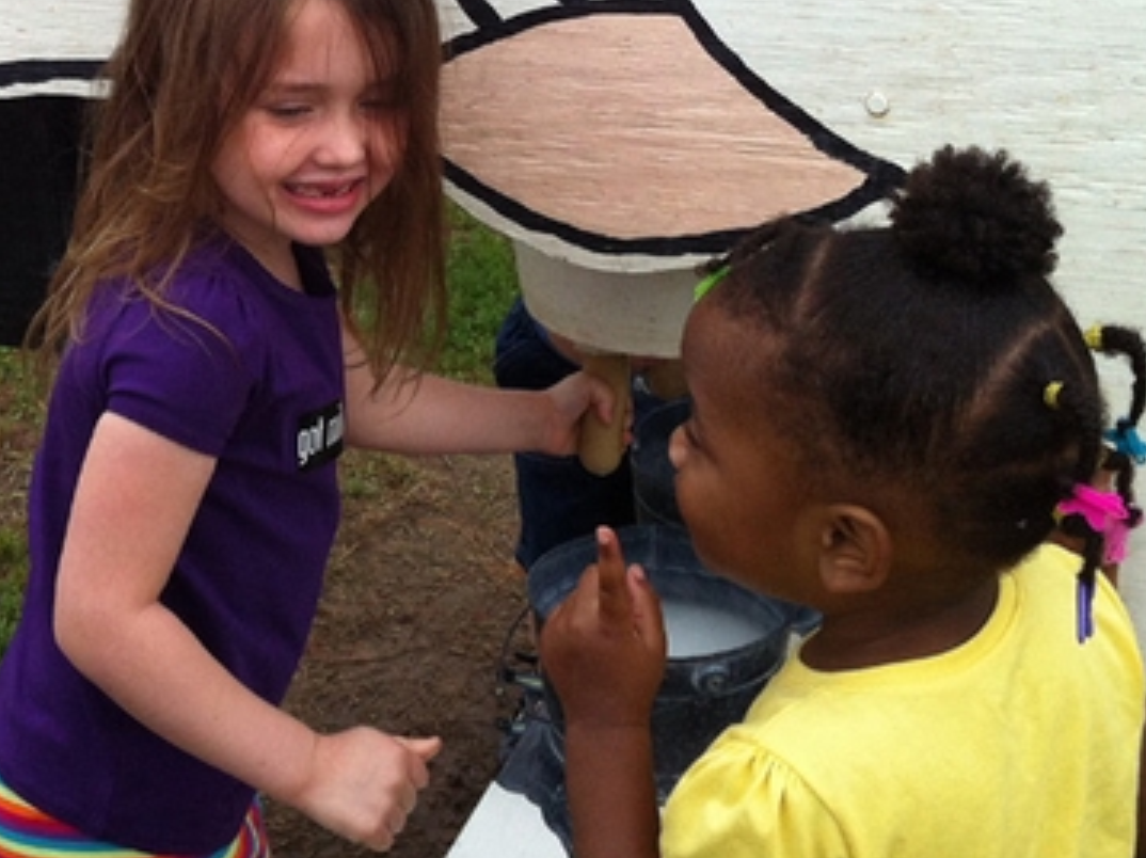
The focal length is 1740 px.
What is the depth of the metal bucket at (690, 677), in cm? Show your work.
Edges: (527, 580), (741, 718)
Real span ~ 24.4 cm
Apparent span = sqrt((741 - 527)**2 + (718 - 580)**2) = 255 px
Depth = focal length * real span / apparent span = 1740 * 24.4 / 255 = 166.5 cm
